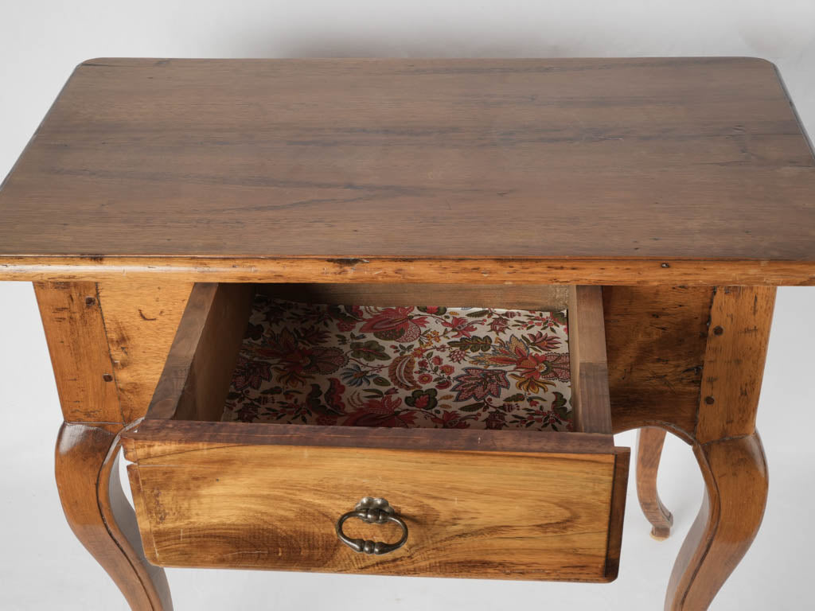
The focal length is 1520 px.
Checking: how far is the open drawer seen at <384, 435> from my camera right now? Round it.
It's roughly 50 inches from the lens.
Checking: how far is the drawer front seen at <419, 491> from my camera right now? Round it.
It's roughly 50 inches from the lens.
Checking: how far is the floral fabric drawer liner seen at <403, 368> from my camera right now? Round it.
It's roughly 62 inches from the lens.
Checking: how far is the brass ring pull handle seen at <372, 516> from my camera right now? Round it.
It's roughly 51 inches from the lens.
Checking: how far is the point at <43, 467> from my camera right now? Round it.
It's roughly 85 inches from the lens.
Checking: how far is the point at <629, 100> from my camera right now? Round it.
It's roughly 62 inches from the lens.
